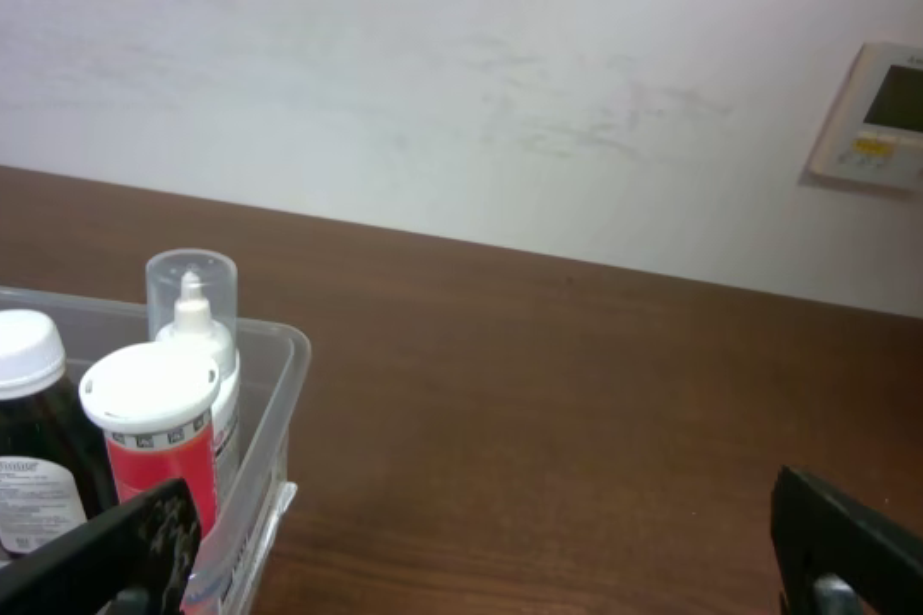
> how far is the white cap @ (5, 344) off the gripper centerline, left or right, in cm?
15.7 cm left
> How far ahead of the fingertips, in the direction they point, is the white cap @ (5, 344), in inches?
3.7 in
